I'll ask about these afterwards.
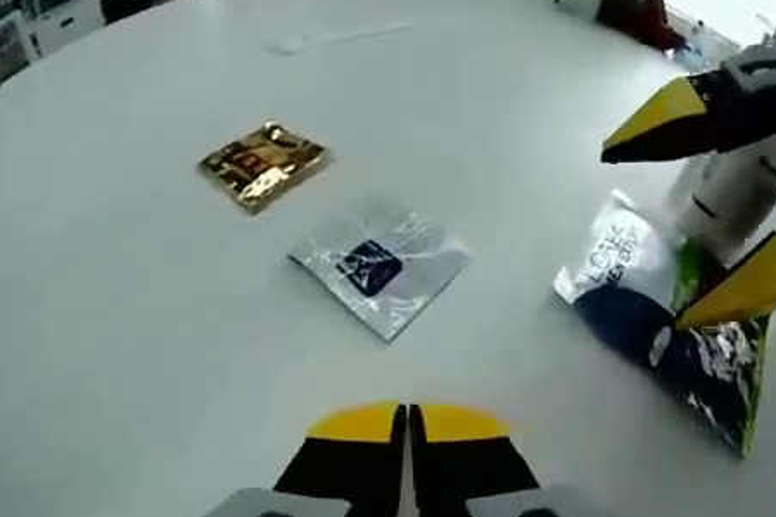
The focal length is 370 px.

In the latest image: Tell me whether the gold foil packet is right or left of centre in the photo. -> left
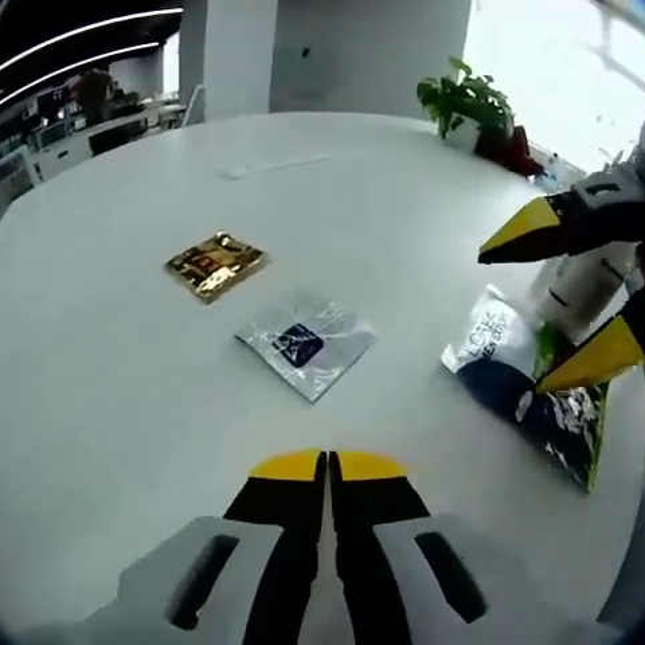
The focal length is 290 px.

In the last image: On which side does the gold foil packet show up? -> left
